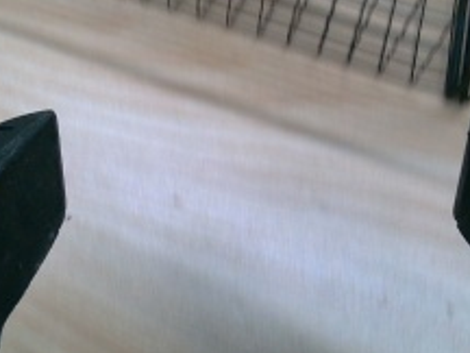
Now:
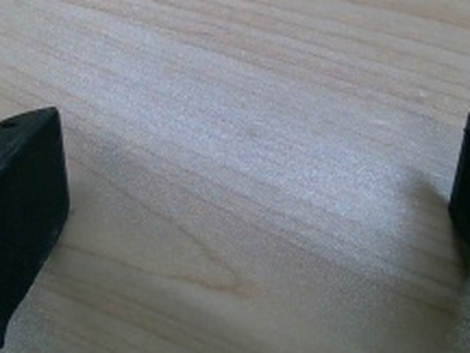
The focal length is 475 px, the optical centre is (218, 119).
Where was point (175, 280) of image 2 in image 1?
out of view
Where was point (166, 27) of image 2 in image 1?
[175, 237]
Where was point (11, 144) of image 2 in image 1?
on the gripper
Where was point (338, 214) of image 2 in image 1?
out of view
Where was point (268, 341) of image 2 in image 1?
out of view
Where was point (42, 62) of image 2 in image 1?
[71, 270]
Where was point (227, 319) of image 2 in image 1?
out of view
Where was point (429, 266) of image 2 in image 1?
out of view
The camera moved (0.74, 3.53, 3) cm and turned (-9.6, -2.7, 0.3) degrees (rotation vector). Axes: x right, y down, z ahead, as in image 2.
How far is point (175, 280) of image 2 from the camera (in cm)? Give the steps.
Same point in image 1: out of view, so can't triangulate
Estimated depth ≈ 9.5 cm
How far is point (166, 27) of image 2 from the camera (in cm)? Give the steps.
Same point in image 1: (175, 237)
Lens distortion: small
With the camera's turn undone = (175, 237) rotated by (9.6, 2.7, -0.3) degrees = (199, 155)
Shift in y = 155 − 27 = 128 px
Pixels from centre = 155 − 119 = 36 px
Depth = (focal length × move down − pixels from centre × move ahead) / shift = (475 × 3.53 − 36 × 3) / 128 = (1676.75 − 108) / 128 = 1568.75 / 128 = 12.3 cm
